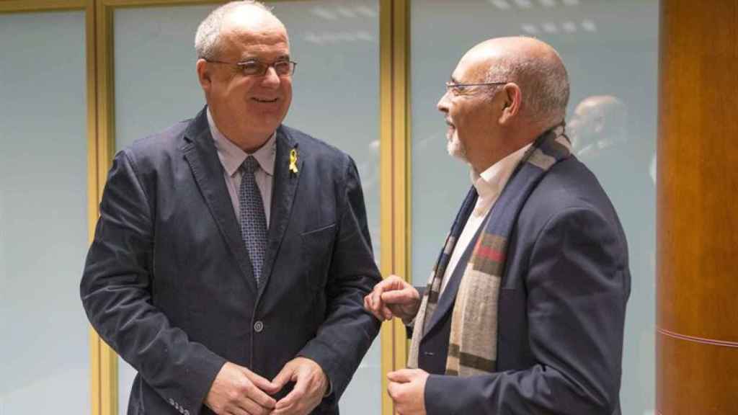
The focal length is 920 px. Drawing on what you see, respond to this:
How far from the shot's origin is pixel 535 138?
1891 millimetres

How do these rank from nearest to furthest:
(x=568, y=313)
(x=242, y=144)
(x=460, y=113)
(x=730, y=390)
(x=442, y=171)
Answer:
(x=568, y=313)
(x=460, y=113)
(x=242, y=144)
(x=730, y=390)
(x=442, y=171)

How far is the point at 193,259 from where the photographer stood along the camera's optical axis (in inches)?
87.5

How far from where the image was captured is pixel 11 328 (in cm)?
476

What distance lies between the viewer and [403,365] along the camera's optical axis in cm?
433

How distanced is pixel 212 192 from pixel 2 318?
300 centimetres

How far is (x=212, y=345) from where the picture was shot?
7.36 feet

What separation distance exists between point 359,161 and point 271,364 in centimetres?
218

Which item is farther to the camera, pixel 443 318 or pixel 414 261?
pixel 414 261

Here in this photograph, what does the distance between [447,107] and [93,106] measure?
9.94ft

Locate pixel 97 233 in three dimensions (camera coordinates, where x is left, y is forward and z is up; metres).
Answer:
(0.67, 2.27, -0.06)

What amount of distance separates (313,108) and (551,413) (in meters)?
2.95

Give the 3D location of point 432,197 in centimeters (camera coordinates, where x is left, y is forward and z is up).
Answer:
(-30, 430, 5)

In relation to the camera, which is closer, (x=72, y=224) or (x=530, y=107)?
(x=530, y=107)

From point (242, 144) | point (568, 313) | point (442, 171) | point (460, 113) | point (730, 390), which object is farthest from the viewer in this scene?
point (442, 171)

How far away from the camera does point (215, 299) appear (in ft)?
7.29

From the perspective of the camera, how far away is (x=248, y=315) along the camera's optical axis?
2.24 metres

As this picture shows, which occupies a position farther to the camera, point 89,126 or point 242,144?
point 89,126

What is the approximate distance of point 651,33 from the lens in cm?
409

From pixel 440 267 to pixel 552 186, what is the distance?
1.17 feet

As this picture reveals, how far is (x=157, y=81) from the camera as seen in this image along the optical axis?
14.9 ft

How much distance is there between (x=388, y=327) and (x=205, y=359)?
2234mm

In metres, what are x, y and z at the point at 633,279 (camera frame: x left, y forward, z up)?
(-1.20, 4.15, -0.32)
